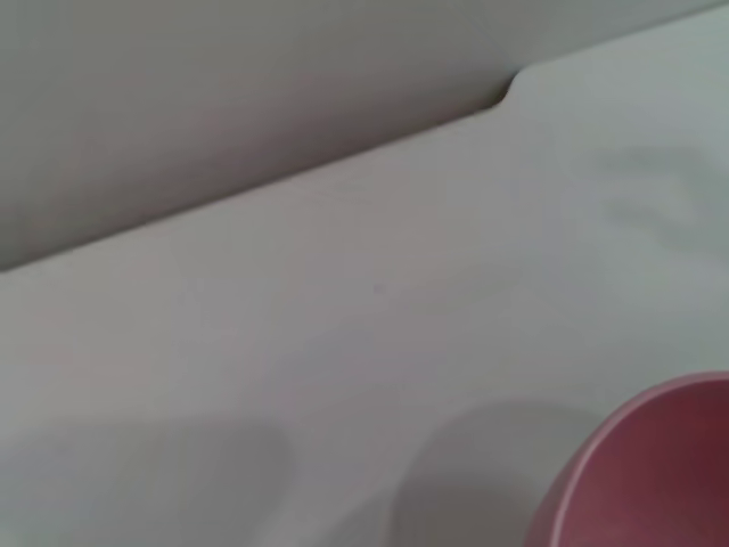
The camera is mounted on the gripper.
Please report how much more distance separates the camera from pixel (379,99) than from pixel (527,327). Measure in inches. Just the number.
2.8
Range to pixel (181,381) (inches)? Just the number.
10.8
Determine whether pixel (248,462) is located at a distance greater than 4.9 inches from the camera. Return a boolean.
True
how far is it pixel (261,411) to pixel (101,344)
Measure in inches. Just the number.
2.7
